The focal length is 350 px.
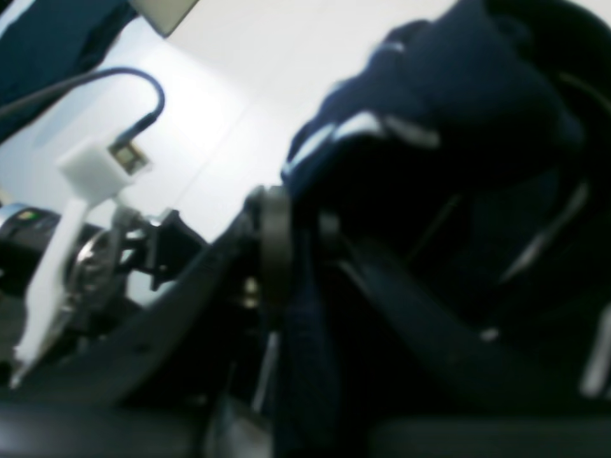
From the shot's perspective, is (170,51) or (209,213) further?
(170,51)

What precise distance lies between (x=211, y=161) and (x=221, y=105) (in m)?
0.079

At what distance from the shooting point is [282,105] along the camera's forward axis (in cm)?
35.8

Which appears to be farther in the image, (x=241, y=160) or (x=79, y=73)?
(x=79, y=73)

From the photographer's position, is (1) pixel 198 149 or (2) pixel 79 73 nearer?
(1) pixel 198 149

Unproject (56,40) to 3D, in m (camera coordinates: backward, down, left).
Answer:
(-0.697, -0.389, 0.512)

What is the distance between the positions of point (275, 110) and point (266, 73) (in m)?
0.063

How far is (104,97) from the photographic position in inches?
20.69

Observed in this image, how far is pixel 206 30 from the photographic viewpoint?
1.592 feet

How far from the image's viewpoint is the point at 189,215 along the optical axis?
0.341m

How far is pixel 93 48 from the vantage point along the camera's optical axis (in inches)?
24.05

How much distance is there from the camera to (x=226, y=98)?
0.401m

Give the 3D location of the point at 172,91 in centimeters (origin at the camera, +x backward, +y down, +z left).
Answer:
(-45.0, -17.9, 17.4)

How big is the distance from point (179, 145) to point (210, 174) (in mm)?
76

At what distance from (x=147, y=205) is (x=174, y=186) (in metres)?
0.038

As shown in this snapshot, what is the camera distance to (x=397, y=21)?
0.347 metres

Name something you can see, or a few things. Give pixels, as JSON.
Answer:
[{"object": "T-shirt", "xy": [460, 95]}]

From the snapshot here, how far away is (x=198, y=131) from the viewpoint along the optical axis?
0.395m
